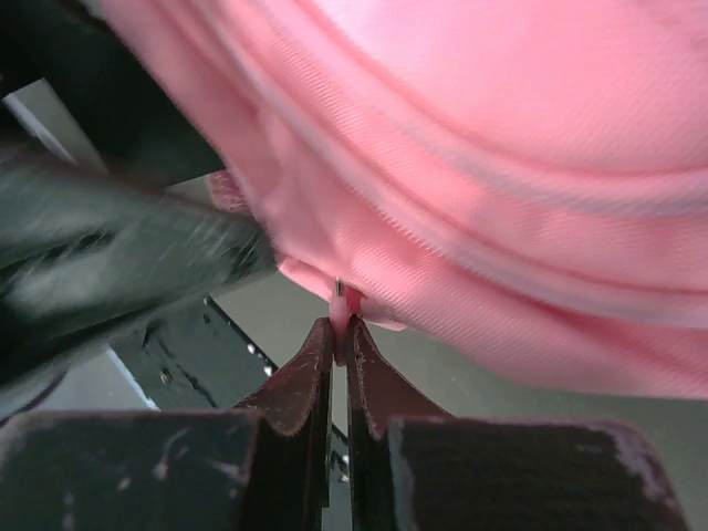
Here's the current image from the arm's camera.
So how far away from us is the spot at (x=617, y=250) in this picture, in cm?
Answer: 10.9 centimeters
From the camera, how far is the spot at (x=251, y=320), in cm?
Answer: 25.3 centimeters
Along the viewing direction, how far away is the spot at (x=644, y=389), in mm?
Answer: 120 millimeters
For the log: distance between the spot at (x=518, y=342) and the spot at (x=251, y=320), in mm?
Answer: 169 millimeters
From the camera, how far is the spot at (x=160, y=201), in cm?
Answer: 9.4 centimeters
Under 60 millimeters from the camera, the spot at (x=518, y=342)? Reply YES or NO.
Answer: NO
